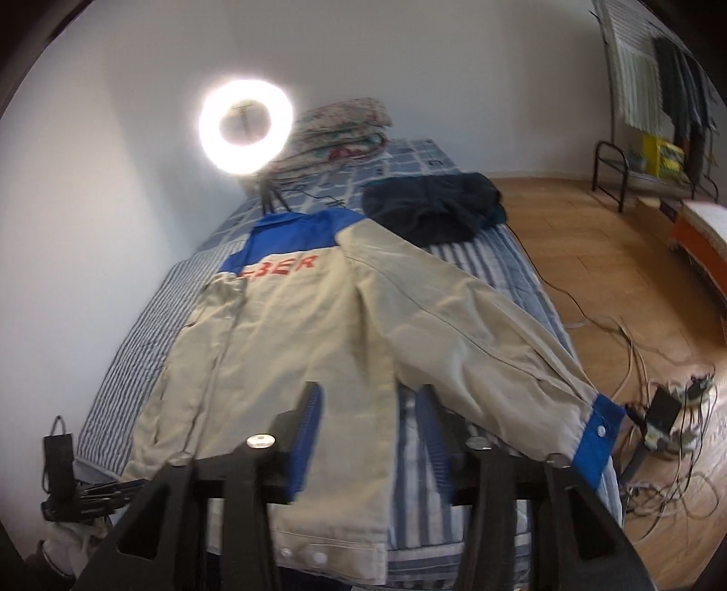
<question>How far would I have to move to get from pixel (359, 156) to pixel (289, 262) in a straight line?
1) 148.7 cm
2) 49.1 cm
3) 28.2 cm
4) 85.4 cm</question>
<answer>4) 85.4 cm</answer>
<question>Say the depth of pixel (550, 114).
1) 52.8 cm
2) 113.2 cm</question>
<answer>2) 113.2 cm</answer>
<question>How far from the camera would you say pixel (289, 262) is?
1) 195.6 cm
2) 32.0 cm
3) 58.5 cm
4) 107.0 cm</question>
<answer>3) 58.5 cm</answer>
